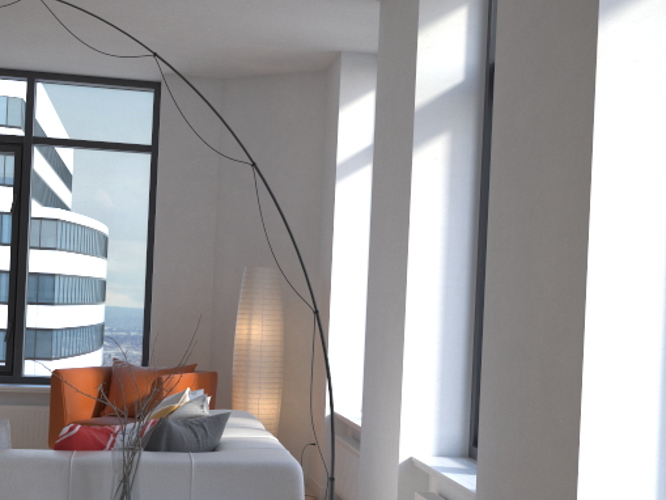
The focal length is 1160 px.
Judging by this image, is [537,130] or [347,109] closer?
[537,130]

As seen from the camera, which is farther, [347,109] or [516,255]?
[347,109]

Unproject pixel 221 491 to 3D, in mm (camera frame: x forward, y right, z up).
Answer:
(4093, -392, -852)

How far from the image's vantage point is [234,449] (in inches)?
176

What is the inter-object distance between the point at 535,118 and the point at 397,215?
6.86ft

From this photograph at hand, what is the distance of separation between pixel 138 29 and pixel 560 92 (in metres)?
4.58

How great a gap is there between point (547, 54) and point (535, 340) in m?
0.90

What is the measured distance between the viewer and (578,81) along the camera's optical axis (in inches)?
132

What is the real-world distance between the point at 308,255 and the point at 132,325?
1741 millimetres

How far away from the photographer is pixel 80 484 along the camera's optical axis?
4020 mm

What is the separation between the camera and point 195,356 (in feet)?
29.3

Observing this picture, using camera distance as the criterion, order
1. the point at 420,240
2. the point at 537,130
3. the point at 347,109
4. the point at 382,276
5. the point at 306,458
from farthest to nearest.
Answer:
the point at 306,458 → the point at 347,109 → the point at 382,276 → the point at 420,240 → the point at 537,130

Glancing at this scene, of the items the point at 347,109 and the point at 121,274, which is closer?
the point at 347,109

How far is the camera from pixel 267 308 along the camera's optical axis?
8.07m

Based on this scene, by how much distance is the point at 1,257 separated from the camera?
9.18 meters

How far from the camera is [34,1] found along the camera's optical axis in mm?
7032

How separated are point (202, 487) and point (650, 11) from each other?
2191 millimetres

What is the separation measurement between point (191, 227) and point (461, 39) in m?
3.88

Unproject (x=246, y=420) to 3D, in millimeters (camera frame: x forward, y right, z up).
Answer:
(5546, -411, -816)

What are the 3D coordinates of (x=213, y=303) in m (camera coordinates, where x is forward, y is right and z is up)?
(8.95, -0.91, -0.41)

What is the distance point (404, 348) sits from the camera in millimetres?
5458

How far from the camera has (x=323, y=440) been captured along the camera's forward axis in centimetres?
770

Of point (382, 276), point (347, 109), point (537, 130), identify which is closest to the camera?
point (537, 130)
